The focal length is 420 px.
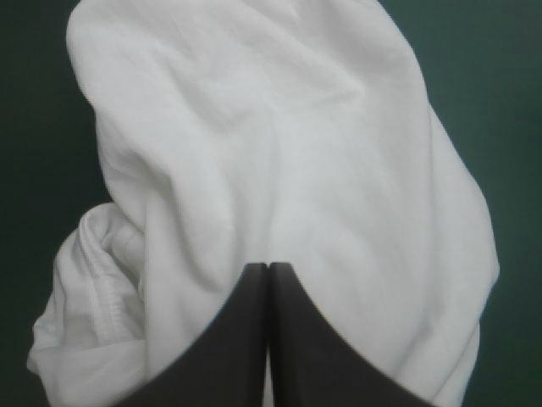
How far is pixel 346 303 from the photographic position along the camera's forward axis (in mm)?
174

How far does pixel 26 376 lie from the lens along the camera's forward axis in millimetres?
218

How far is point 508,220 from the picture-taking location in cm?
21.2

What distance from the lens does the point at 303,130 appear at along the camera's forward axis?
0.673ft

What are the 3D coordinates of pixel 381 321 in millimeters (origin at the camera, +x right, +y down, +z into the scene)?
(47, 57, 173)

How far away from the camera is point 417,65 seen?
0.679 ft

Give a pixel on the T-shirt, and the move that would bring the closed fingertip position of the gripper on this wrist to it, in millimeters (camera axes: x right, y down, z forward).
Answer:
[279, 144], offset (4, -49, 77)

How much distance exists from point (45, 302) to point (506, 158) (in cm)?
24.9

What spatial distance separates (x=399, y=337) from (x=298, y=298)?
9.8cm

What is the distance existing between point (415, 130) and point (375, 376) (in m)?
0.16

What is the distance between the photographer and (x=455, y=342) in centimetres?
17.8

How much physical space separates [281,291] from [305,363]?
1.08 inches

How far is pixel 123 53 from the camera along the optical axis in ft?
0.63

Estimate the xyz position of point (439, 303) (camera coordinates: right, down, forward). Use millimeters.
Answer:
(74, 52, 183)

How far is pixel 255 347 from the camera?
0.08 metres
